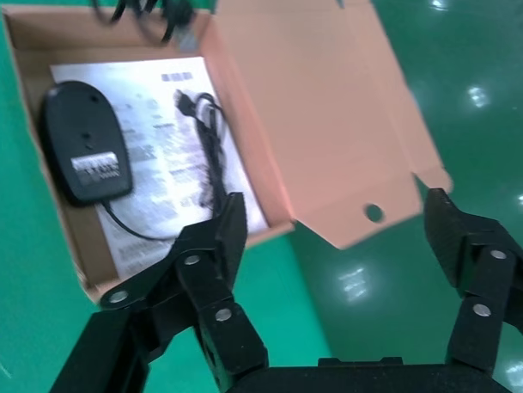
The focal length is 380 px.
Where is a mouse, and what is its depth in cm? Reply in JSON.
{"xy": [82, 137], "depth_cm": 29.7}
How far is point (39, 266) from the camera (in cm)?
28.0
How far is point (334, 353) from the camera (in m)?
0.39
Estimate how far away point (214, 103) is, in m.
0.39
